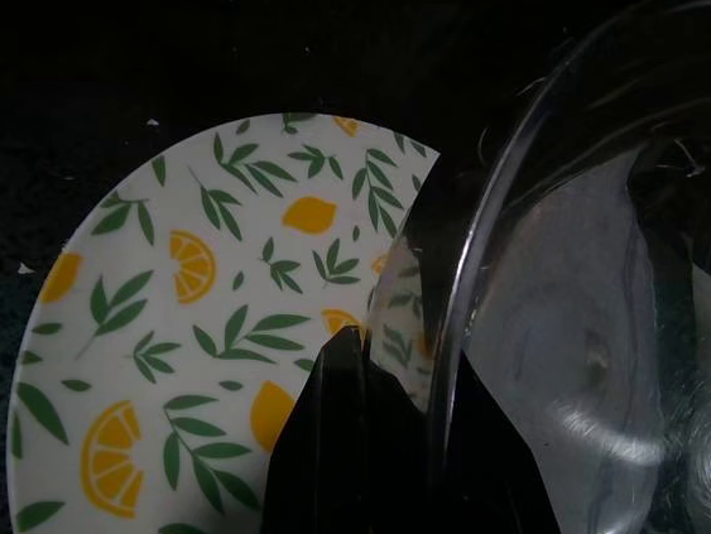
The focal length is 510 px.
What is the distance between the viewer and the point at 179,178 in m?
0.144

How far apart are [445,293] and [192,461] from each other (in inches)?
3.44

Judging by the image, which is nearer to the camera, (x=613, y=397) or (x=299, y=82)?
(x=613, y=397)

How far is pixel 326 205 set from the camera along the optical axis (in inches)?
6.60

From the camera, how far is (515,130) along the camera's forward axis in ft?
0.226

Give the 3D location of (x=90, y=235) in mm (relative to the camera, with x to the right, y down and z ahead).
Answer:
(-67, -8, 128)

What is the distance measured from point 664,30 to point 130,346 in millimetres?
128

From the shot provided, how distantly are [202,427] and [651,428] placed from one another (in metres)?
0.119

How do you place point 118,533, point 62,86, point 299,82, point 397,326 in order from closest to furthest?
point 397,326 < point 118,533 < point 62,86 < point 299,82

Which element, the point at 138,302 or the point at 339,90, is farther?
the point at 339,90

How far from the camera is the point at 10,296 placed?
0.122m

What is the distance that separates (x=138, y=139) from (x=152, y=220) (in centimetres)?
2.9

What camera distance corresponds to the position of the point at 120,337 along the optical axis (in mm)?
124

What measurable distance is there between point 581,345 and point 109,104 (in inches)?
5.69

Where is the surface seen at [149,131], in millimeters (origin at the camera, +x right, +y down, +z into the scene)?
(-61, -40, 151)

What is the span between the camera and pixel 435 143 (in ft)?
0.692

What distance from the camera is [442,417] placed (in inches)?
2.68

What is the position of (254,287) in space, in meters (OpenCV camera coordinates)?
(-0.029, 0.006, 0.146)

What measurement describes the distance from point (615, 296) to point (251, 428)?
99mm

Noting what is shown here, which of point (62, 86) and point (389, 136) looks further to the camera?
point (389, 136)

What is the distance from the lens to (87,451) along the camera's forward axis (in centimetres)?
11.3

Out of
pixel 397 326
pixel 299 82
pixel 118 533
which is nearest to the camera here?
pixel 397 326

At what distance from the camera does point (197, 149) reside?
15.0 cm
